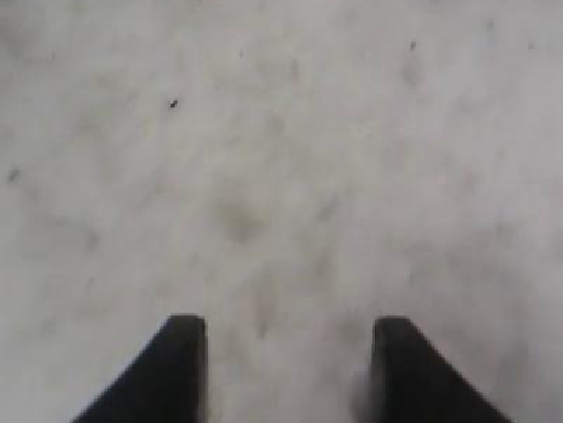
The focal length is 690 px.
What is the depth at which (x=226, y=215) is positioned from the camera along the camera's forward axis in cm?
22.3

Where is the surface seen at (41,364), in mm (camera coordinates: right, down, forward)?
(-75, 48, 221)

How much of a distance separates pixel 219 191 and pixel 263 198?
14mm

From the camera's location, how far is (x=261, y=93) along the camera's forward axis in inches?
8.85

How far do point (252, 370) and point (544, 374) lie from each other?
0.093m

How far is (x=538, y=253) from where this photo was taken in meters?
0.223

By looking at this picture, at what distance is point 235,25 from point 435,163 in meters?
0.080

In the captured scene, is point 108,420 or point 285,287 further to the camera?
point 285,287

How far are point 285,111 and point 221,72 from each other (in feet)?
0.082

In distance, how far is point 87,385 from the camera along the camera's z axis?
0.724 feet

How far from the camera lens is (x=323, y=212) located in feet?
0.733

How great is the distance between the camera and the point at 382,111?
0.737 feet

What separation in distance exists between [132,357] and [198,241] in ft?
0.137

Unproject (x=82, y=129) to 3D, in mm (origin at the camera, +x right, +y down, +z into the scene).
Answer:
(-65, -27, 224)

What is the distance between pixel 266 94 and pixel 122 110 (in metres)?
0.047

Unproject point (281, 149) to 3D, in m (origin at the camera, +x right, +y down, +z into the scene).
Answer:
(0.000, -0.020, 0.224)

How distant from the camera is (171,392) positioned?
0.299ft

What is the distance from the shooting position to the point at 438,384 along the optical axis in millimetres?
93

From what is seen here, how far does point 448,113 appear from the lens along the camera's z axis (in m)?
0.225

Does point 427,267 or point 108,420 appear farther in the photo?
point 427,267

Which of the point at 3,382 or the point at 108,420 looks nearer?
the point at 108,420
